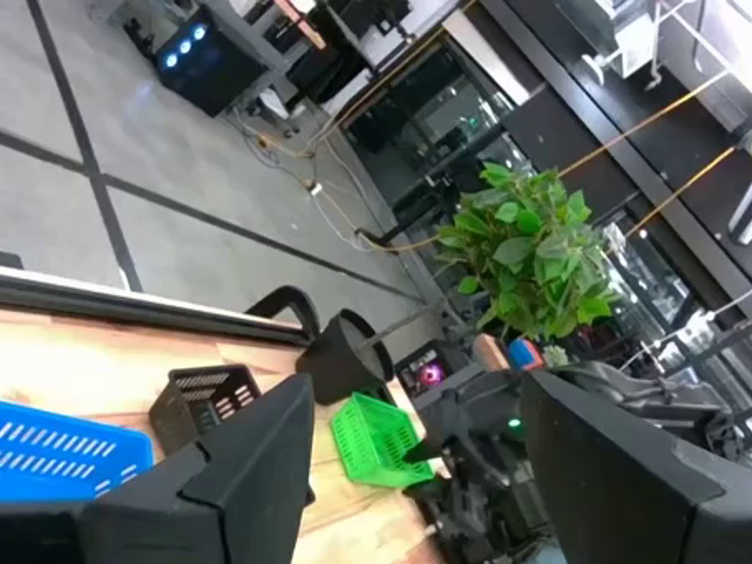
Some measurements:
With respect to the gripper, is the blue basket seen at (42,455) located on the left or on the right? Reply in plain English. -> Relative to my fingers, the blue basket is on my left.
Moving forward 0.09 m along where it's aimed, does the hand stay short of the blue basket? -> Yes.
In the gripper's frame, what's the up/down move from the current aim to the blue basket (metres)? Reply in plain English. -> In end-effector coordinates, the vertical delta from the gripper's pointing axis to the blue basket is 0.159 m down.
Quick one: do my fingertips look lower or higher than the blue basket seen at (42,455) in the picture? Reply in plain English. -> The fingertips are higher in the picture.
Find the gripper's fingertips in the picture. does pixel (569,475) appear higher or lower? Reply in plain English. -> In the picture, pixel (569,475) appears lower than the gripper's fingertips.
